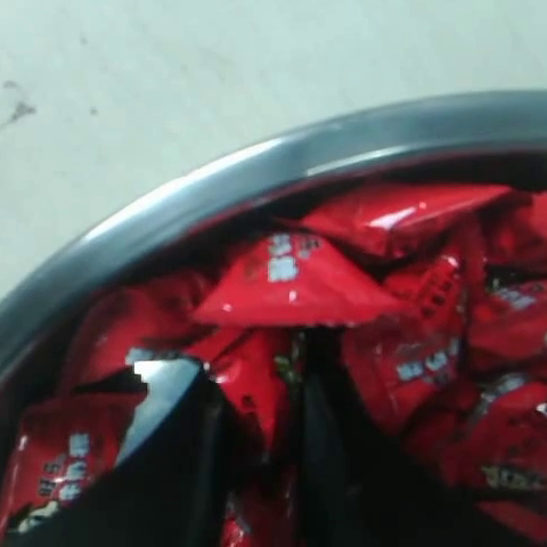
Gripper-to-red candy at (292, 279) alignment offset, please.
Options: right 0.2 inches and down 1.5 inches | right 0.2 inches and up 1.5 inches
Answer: right 0.2 inches and up 1.5 inches
